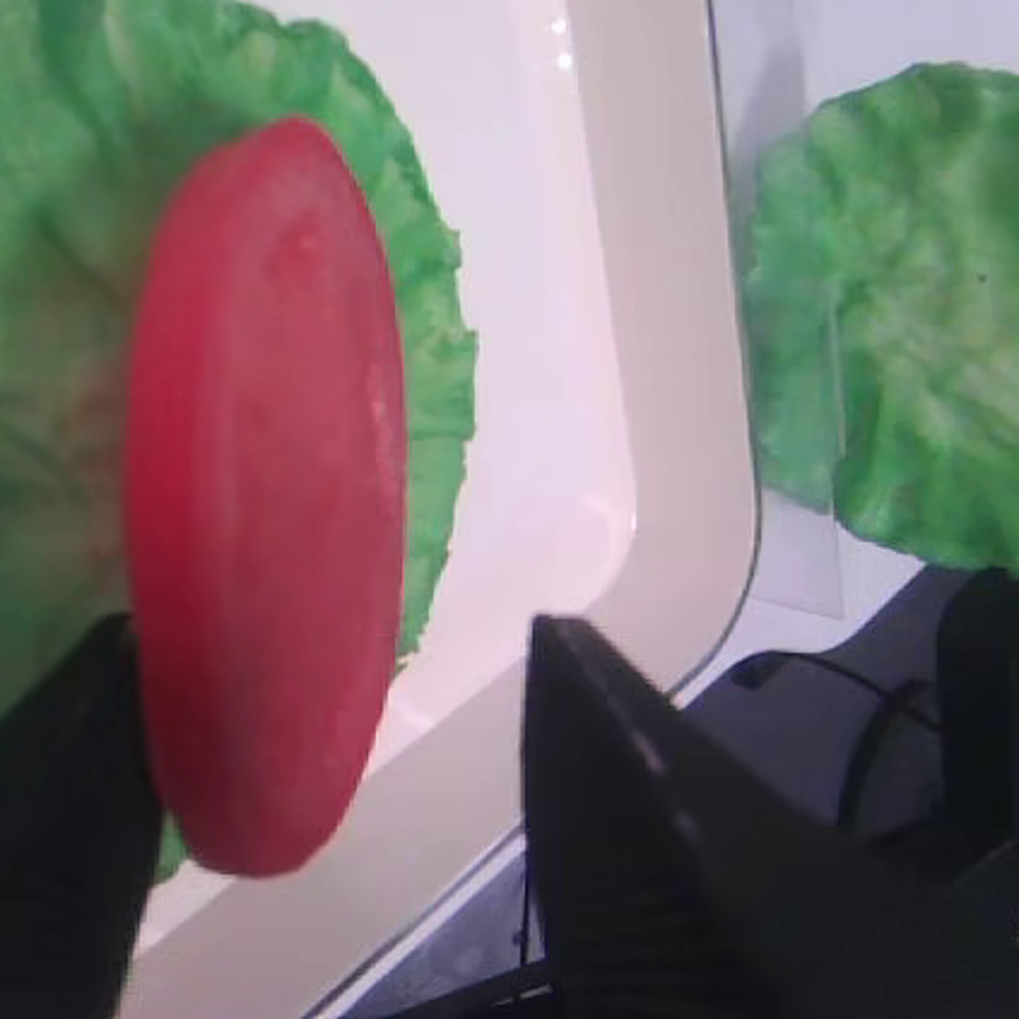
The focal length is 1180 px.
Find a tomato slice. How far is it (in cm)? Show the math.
Pixel: (266, 454)
Endpoints: (266, 128), (266, 875)
Span in pixels = 875 - 128 = 747 px
Actual span ~ 8.0 cm
Depth = focal length * actual span / span in pixels = 1180 * 8.0 / 747 = 12.6 cm
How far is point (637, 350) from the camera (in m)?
0.25
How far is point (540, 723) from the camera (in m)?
0.11
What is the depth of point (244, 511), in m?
0.12
